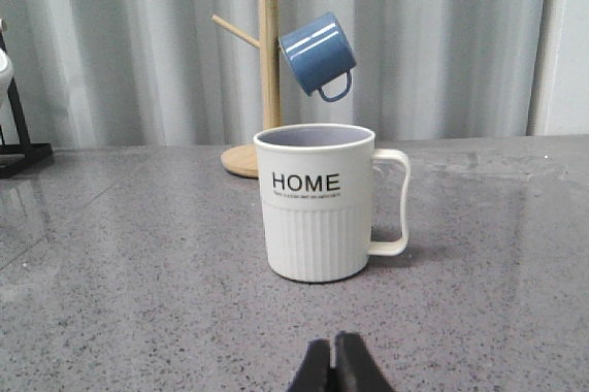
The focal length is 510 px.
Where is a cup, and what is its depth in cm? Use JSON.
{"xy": [315, 165], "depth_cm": 31.7}
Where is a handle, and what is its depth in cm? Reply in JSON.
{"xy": [379, 248], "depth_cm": 37.3}
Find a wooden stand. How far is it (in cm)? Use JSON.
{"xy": [239, 160], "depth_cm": 61.6}
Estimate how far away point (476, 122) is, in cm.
79.2
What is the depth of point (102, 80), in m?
0.744
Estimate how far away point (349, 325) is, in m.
0.304
